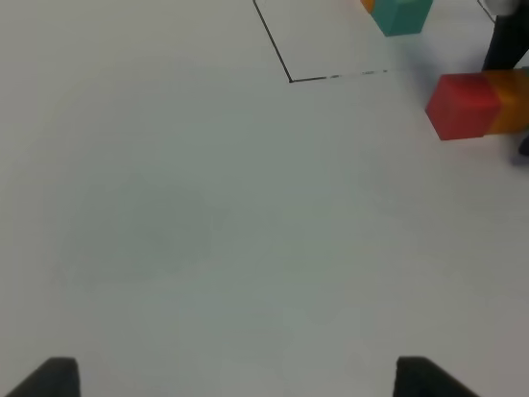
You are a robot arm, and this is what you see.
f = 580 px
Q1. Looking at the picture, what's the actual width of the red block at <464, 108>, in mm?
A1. 61 mm

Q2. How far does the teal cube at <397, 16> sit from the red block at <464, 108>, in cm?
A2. 14.1 cm

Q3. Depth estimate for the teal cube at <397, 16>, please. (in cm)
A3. 55.9 cm

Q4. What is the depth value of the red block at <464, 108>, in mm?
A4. 469 mm

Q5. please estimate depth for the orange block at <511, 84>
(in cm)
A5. 47.9 cm

